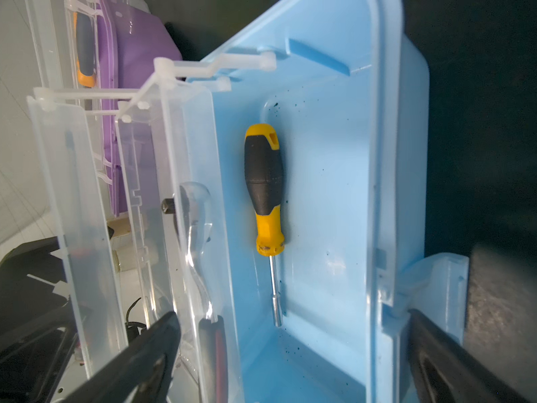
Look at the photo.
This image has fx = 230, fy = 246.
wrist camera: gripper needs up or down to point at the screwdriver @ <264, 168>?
up
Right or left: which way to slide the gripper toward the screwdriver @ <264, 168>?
left
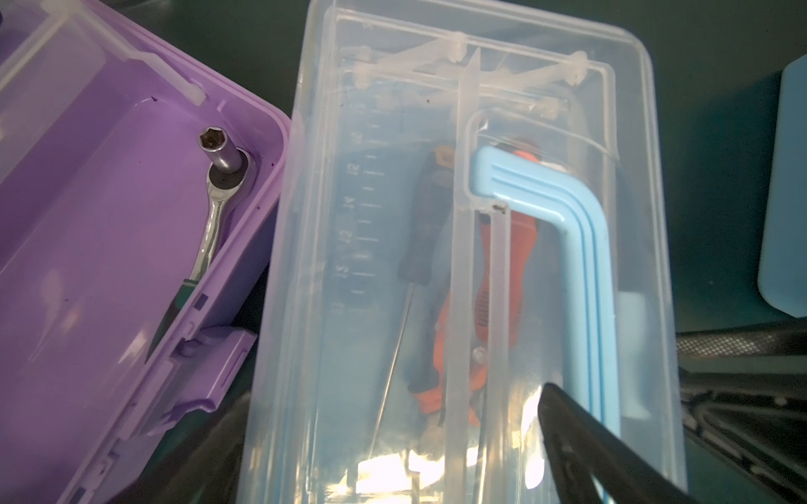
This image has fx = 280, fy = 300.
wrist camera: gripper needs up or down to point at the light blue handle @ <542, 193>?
up
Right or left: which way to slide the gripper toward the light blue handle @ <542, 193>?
right
